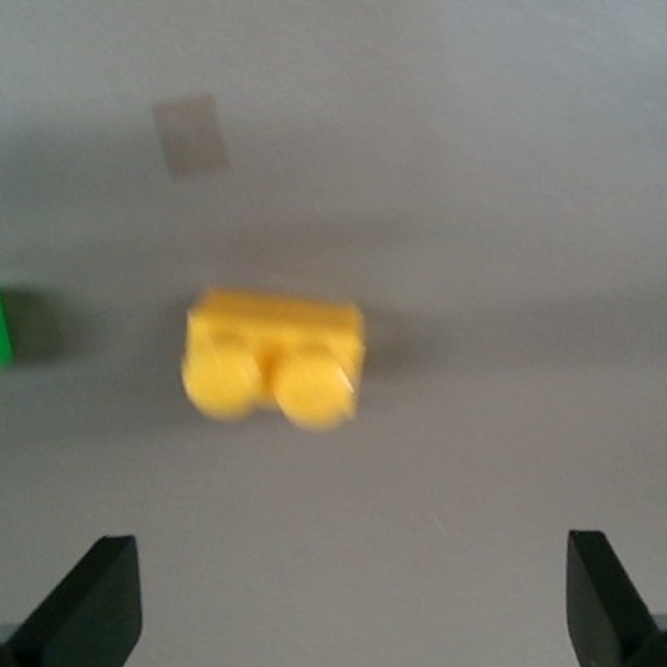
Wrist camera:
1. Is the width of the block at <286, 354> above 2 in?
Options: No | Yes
Yes
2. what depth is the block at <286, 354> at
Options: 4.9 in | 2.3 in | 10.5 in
10.5 in
